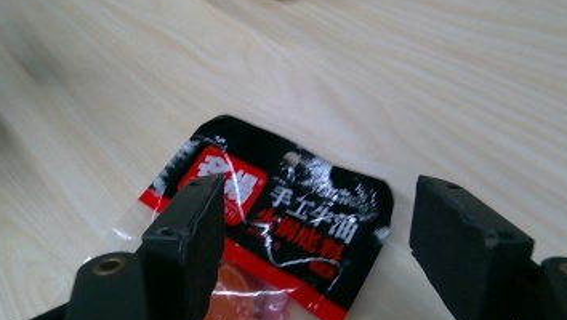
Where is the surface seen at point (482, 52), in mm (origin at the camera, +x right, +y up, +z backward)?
(115, 62, -202)

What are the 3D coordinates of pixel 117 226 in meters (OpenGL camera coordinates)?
(-0.090, -0.036, -0.188)

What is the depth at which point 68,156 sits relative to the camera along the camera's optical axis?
0.708 feet

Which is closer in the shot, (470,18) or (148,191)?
(148,191)

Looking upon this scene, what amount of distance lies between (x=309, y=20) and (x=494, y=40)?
112 millimetres

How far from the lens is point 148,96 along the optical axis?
22.7 centimetres

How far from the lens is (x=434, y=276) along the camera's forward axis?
85mm

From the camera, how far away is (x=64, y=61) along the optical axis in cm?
25.6

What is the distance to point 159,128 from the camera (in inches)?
8.42

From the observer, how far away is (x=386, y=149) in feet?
0.602

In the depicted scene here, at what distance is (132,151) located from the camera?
209 millimetres

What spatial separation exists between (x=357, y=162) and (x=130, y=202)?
12.7 cm

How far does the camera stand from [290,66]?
220mm

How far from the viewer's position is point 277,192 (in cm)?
17.3

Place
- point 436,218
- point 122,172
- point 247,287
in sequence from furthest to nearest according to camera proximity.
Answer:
point 122,172 → point 247,287 → point 436,218

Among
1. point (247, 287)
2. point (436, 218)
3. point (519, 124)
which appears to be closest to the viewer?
point (436, 218)

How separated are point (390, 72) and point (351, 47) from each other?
3.1 cm

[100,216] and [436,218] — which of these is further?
[100,216]

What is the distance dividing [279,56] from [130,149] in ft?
0.356

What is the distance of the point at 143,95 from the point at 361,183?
0.499 ft

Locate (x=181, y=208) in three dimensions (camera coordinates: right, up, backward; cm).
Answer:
(-2.3, -1.1, -7.9)

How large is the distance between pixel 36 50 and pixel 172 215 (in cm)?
27.1
